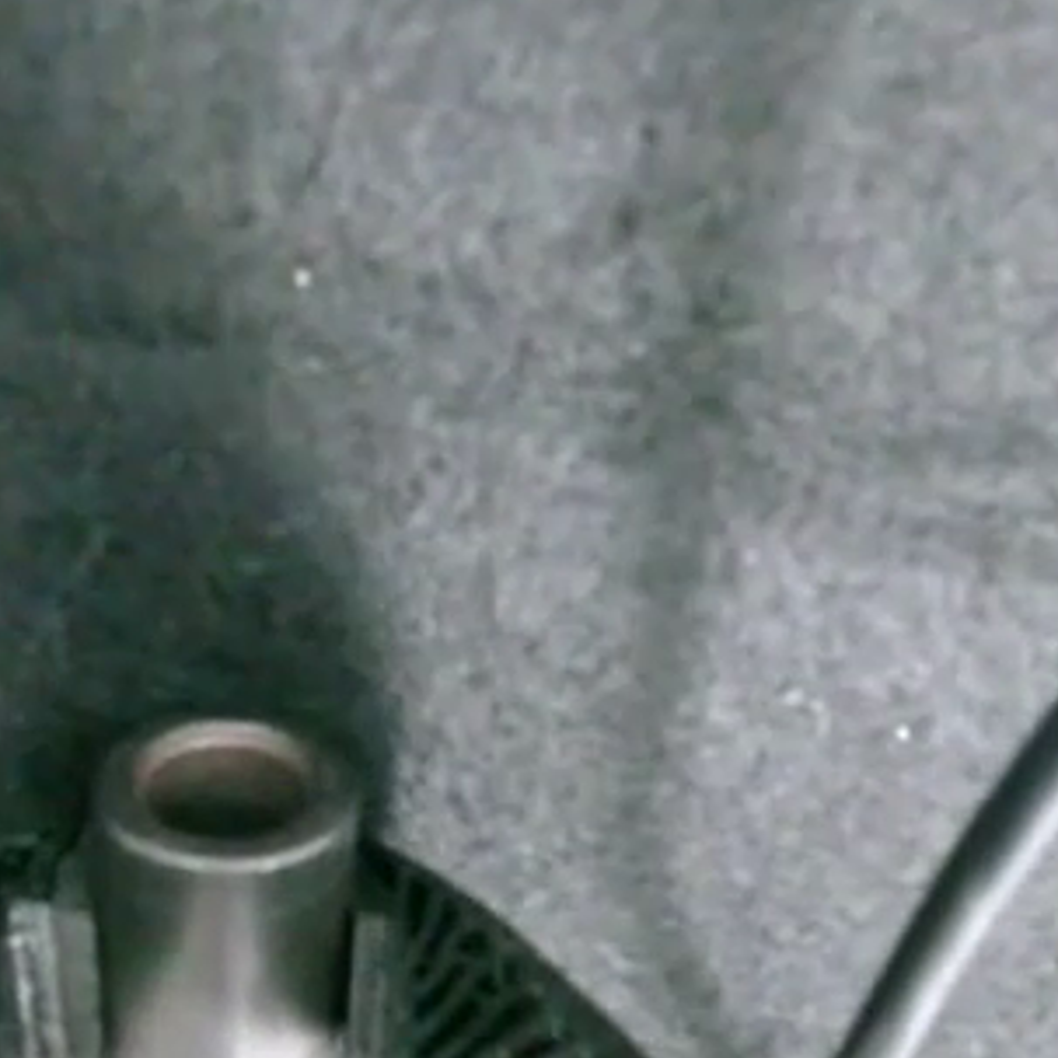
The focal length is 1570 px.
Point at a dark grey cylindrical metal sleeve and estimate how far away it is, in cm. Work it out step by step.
Position in the image: (190, 787)
Edge pixels: (99, 968), (347, 968)
Apparent span = 347 − 99 = 248 px
Actual span ≈ 2.0 cm
Distance from the camera = focal length × actual span ÷ apparent span = 1570 × 2.0 ÷ 248 = 12.7 cm
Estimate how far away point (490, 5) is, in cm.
11.0
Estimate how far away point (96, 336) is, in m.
0.124
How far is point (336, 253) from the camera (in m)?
0.120
